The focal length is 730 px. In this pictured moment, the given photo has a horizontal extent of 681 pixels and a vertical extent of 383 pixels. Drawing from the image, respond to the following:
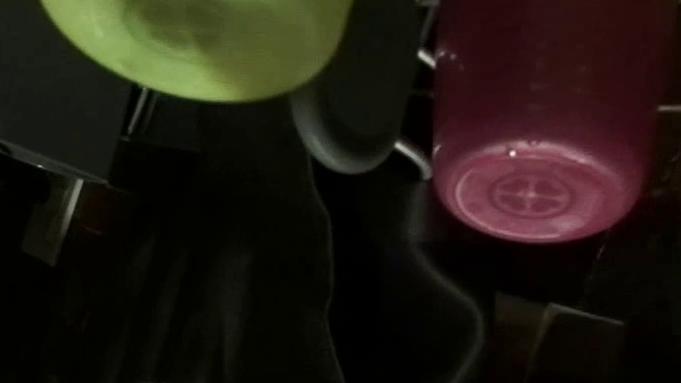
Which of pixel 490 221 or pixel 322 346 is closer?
pixel 490 221

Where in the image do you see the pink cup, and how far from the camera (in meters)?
(553, 76), 0.201 meters

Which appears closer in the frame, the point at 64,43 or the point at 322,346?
the point at 322,346

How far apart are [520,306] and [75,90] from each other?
314mm

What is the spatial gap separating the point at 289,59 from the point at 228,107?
0.641 ft

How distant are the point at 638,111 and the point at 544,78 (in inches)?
1.13

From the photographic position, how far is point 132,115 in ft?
1.678

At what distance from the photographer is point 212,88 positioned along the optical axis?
15.4 centimetres

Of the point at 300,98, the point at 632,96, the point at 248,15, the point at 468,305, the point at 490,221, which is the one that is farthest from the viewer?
the point at 468,305

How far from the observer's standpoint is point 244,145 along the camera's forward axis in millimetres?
333

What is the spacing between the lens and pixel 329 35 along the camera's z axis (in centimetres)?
13.9

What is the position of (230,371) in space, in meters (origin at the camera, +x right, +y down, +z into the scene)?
(-0.056, 0.091, 0.360)

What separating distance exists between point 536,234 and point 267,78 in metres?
0.117

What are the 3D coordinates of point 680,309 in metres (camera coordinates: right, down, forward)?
(0.134, 0.048, 0.301)

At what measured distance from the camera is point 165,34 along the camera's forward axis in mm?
139

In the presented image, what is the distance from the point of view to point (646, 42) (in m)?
0.217

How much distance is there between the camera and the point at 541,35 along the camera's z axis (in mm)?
209

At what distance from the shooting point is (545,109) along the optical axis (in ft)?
0.648
